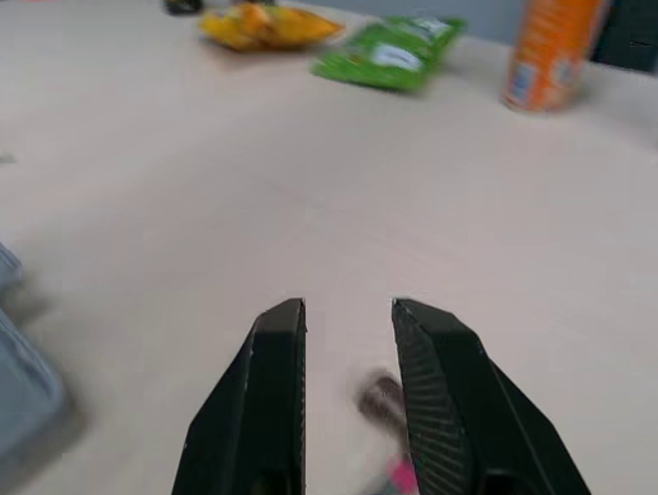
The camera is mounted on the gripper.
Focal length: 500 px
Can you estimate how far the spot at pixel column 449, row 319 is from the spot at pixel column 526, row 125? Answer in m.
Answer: About 0.359 m.
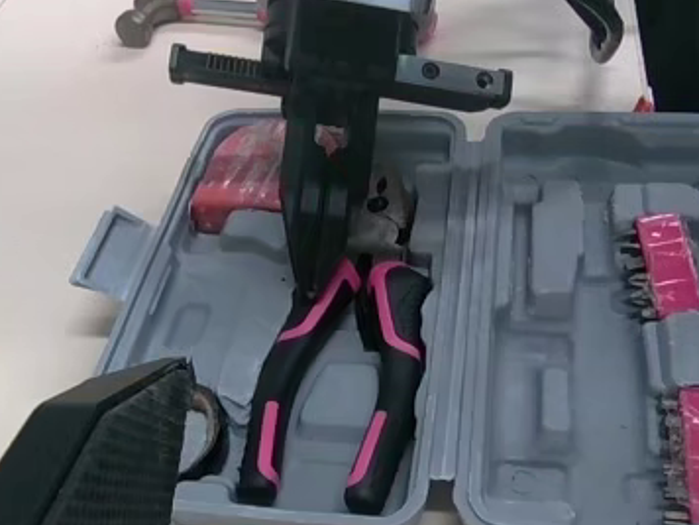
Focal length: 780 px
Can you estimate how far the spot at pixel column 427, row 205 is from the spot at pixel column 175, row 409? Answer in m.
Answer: About 0.234 m.
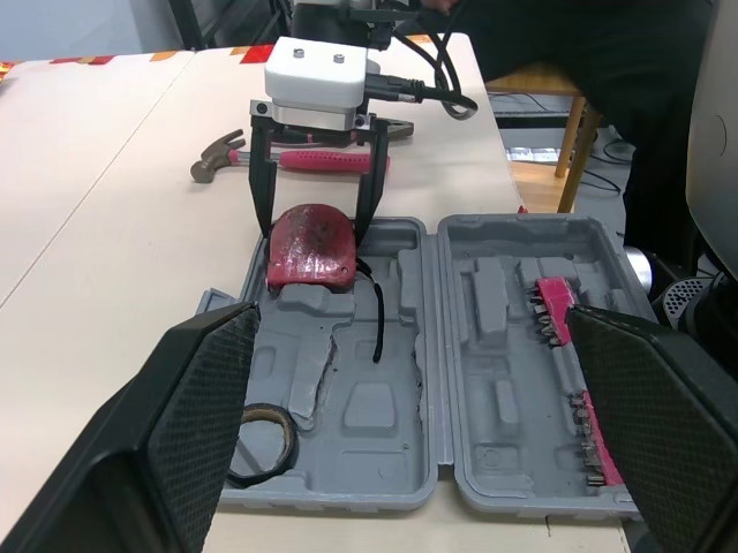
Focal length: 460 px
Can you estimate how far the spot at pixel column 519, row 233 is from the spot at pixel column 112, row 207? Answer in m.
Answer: About 0.345 m.
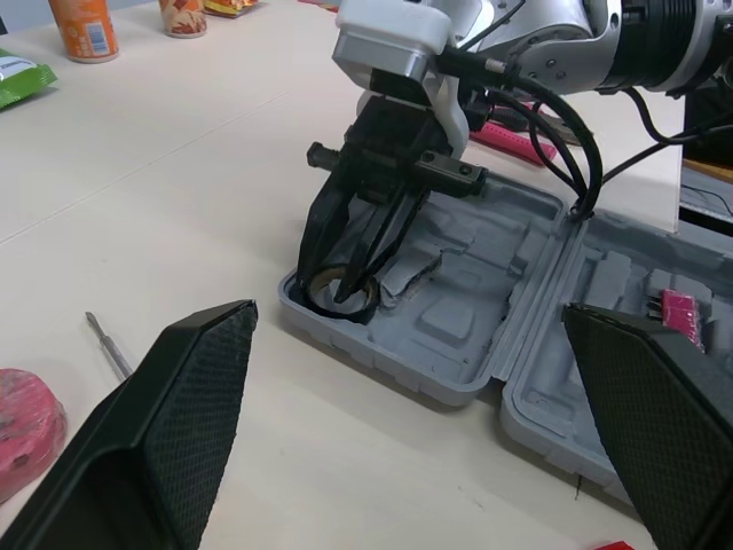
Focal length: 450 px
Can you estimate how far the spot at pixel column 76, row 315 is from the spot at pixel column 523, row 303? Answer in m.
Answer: About 0.243 m.
